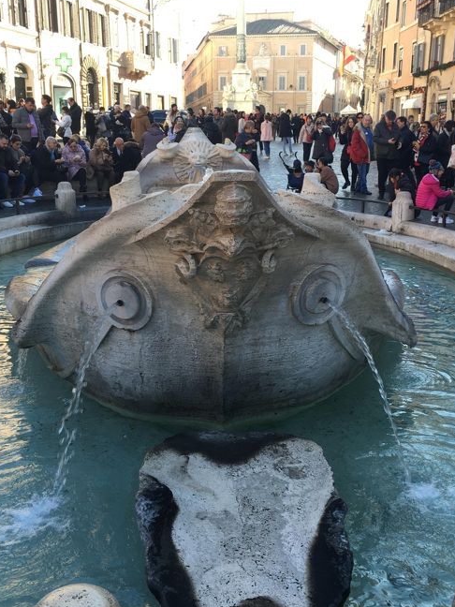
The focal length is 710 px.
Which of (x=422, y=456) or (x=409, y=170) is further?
(x=409, y=170)

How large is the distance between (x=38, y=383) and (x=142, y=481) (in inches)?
79.0

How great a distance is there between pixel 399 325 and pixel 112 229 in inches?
77.2

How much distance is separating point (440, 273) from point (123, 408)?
5550 mm

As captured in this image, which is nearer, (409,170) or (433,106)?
(409,170)

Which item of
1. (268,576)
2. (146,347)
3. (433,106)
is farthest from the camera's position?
(433,106)

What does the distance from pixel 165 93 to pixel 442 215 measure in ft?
122

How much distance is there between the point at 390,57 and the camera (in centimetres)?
4289

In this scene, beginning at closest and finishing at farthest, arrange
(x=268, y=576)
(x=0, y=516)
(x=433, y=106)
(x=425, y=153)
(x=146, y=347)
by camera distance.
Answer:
(x=268, y=576), (x=0, y=516), (x=146, y=347), (x=425, y=153), (x=433, y=106)

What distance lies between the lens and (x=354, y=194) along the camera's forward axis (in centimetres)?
1458

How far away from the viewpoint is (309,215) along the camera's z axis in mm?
3870

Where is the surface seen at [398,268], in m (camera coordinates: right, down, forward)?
(2.26, -0.46, 9.25)

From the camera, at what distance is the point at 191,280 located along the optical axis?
149 inches

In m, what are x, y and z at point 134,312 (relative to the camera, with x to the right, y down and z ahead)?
(-0.53, 0.05, 4.08)

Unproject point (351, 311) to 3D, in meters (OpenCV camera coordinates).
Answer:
(0.79, 0.05, 4.46)

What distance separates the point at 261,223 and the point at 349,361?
1.53 metres

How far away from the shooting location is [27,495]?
12.3ft

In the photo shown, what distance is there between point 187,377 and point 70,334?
0.83 meters

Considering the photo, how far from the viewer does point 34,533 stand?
3.39 metres

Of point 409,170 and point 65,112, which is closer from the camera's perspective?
point 409,170

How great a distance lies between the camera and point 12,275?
889 centimetres

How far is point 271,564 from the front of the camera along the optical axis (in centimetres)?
293

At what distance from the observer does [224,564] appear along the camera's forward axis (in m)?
2.95
